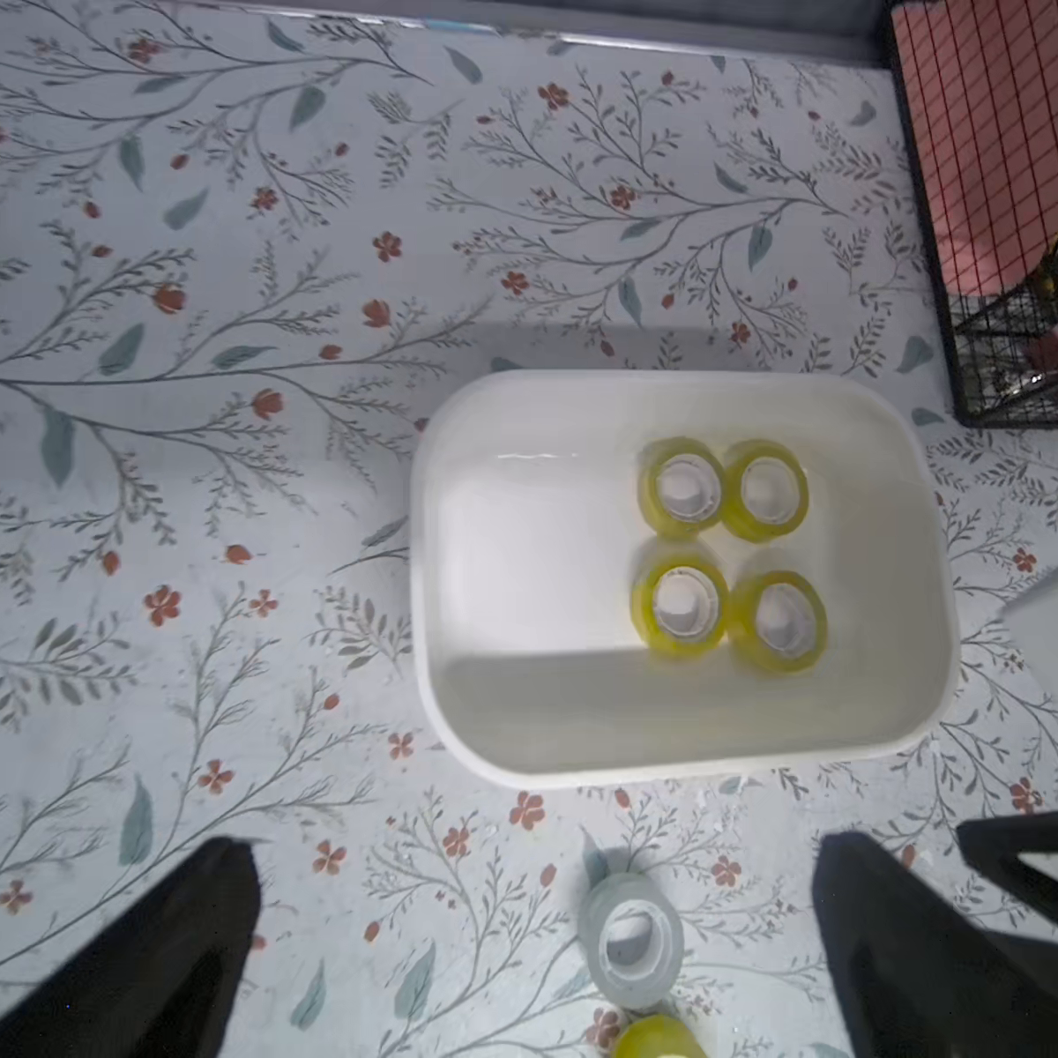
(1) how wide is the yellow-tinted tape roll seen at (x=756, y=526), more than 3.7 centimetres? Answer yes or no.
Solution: yes
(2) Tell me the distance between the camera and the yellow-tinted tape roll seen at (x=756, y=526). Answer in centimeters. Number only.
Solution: 31.9
